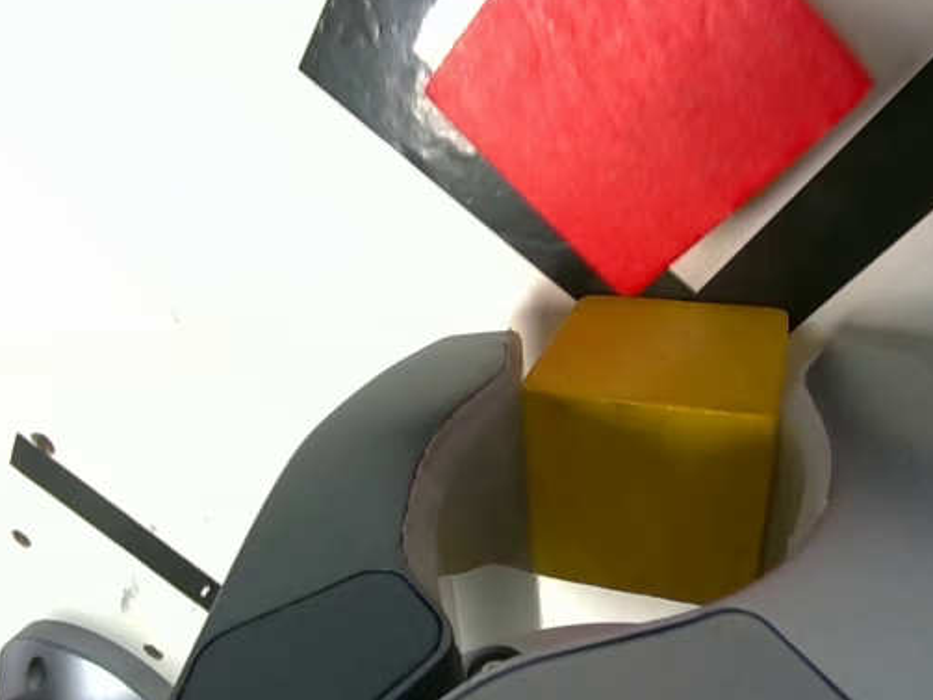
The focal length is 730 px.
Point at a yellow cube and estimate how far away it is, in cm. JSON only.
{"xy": [655, 446], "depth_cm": 10.8}
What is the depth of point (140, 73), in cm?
15.5
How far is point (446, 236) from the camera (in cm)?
15.2
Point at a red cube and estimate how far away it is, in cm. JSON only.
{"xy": [648, 95], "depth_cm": 8.7}
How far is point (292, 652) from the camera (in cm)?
6.9
